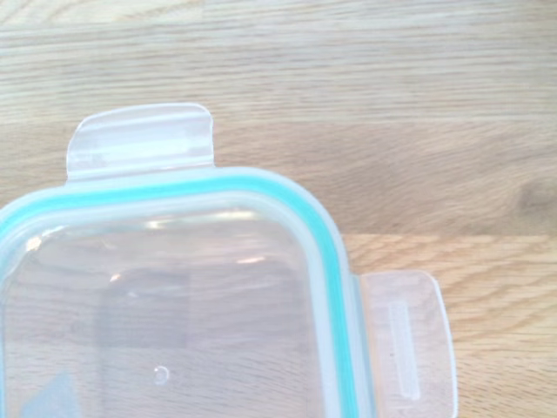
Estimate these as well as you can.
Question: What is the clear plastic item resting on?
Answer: The clear plastic item is resting on a wooden surface.

Question: i need the depth for the spot at pixel column 530, row 318
Give it in metres.
Answer: Around 0.226 m

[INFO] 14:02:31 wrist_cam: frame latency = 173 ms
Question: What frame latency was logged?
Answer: 173 ms

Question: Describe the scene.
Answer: A clear plastic lid or container with a teal seal lies on a light wood surface, partly out of frame. Two clear flaps stick out from its edges. The image is bright and a bit blurry.

Question: Depth of the spot at pixel column 8, row 55 from the viewer? Give it in metres.
Answer: Around 0.257 m

Question: The lid @ column 173, row 287 is how far from the camera? Give it in metres.
Answer: Around 0.234 m

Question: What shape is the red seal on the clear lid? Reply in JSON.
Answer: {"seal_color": "teal", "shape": "band with a rounded corner", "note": "the seal is teal, not red"}

